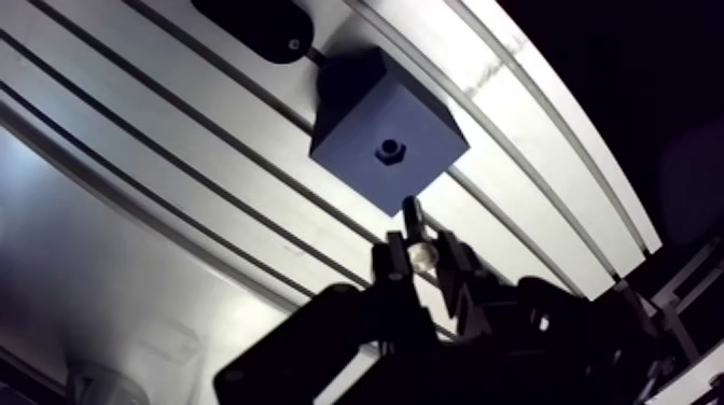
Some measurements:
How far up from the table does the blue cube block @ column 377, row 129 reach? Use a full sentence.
As it sits, the blue cube block @ column 377, row 129 is 0.071 m tall.
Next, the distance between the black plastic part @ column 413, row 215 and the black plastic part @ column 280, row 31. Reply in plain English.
Straight-line distance, the black plastic part @ column 413, row 215 to the black plastic part @ column 280, row 31: 0.169 m.
